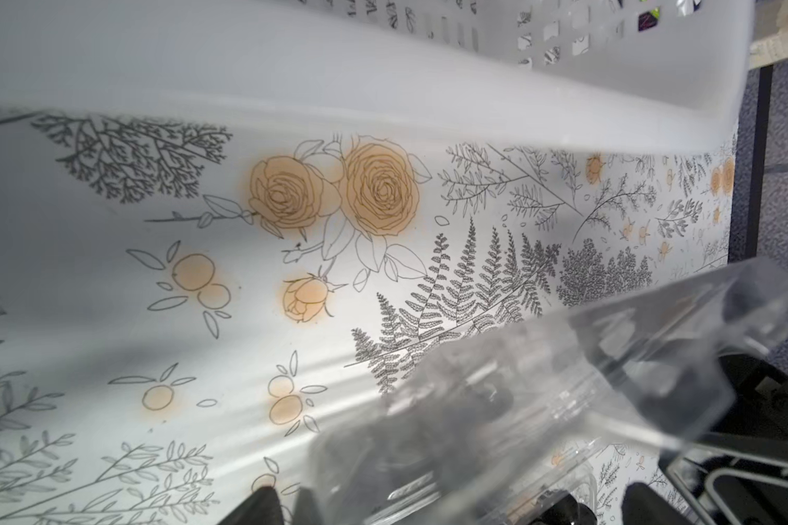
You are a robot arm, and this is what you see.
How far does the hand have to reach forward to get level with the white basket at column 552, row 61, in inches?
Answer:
5.5
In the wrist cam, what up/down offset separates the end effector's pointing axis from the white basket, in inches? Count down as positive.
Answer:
-4.2
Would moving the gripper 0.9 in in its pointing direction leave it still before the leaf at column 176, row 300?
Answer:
Yes
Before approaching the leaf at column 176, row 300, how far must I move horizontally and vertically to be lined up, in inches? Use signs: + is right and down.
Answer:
(-3.7, -1.3)
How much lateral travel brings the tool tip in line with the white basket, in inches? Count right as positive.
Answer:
+2.0
